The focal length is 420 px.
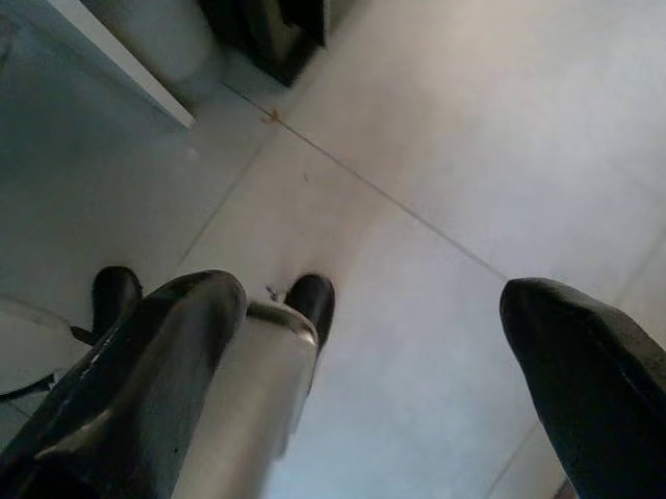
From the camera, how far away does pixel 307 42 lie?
0.574 metres

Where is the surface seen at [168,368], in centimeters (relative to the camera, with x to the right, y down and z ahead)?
(-2.6, 1.9, 6.6)

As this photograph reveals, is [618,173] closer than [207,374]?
No

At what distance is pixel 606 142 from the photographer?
63.2 centimetres

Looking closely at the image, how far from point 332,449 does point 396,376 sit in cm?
14.6

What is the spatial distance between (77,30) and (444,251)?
0.499 m

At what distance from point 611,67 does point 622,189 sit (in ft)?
0.626

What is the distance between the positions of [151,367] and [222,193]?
0.577 meters

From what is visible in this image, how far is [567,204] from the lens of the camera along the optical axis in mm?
621

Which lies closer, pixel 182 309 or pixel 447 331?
pixel 182 309

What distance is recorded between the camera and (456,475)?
0.627 meters

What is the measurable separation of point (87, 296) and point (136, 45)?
0.379 m

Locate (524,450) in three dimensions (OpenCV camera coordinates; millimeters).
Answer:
(285, 302, 622)

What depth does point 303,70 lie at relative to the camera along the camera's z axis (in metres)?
0.614

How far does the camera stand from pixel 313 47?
598mm

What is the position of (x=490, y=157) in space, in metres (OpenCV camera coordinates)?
(0.233, -0.134, 0.619)

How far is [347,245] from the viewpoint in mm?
614

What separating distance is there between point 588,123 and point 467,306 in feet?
1.099

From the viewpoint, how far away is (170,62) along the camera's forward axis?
1.637 feet

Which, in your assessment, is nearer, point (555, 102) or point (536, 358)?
point (536, 358)

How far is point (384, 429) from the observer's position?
2.043ft
